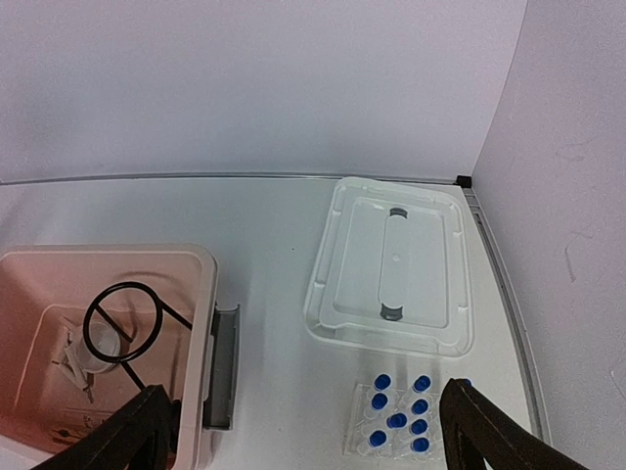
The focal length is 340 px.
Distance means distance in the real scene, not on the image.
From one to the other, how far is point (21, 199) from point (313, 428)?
2.489 ft

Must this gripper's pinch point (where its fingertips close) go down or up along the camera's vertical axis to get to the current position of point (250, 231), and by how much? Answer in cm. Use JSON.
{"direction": "up", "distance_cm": 5.8}

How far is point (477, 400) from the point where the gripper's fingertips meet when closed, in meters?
0.05

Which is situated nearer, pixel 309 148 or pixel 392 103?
pixel 392 103

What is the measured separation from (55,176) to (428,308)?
0.81 m

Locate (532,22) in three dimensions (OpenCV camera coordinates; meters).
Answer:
(0.336, -0.316, 0.349)

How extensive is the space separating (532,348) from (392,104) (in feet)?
1.41

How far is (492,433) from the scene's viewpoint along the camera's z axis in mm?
62

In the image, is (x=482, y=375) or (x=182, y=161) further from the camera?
(x=182, y=161)

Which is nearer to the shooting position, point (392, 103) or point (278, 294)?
point (278, 294)

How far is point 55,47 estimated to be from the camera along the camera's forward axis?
409 millimetres

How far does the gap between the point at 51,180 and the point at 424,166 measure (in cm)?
81.8

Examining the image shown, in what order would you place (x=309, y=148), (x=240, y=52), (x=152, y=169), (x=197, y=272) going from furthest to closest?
(x=152, y=169) > (x=309, y=148) > (x=240, y=52) > (x=197, y=272)

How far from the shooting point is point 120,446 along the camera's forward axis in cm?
6.2

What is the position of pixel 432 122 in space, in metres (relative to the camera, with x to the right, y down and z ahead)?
(0.218, -0.194, 0.528)

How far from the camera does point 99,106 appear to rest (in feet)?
1.66

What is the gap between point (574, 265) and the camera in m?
0.31

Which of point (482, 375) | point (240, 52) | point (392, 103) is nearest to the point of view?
point (482, 375)

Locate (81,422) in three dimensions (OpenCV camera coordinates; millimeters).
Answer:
(-267, 222, 296)

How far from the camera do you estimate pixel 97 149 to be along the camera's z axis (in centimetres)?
57.5

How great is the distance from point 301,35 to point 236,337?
16.27 inches

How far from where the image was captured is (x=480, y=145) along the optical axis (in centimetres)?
55.3

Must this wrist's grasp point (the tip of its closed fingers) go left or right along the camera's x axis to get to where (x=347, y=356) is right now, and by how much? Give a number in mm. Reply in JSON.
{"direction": "right", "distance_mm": 49}

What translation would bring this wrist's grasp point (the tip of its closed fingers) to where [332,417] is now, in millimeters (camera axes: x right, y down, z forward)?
(29, 142, 230)

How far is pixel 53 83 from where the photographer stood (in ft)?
1.51

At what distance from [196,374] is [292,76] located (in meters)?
0.44

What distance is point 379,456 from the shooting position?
29.2 centimetres
